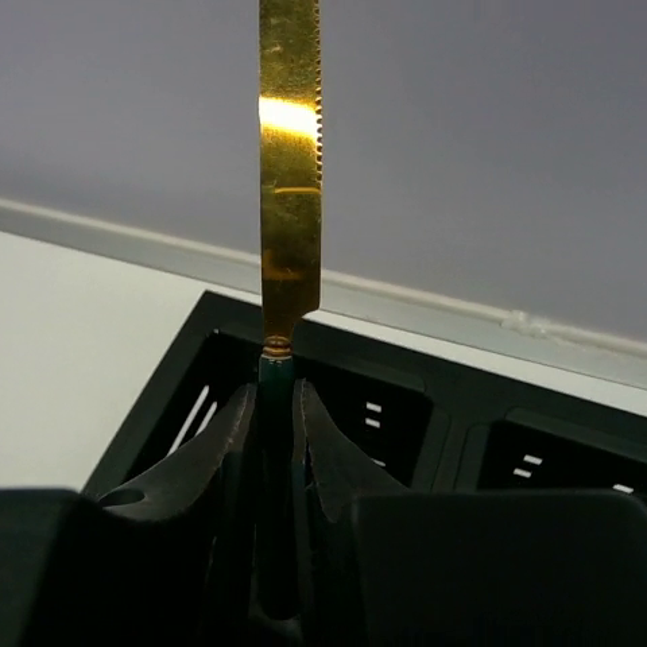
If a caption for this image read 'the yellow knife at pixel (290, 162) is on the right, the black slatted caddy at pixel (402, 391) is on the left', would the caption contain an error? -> yes
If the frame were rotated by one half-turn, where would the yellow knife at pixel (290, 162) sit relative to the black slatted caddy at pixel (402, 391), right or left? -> right
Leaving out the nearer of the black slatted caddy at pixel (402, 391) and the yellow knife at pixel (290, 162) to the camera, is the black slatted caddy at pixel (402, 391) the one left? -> yes
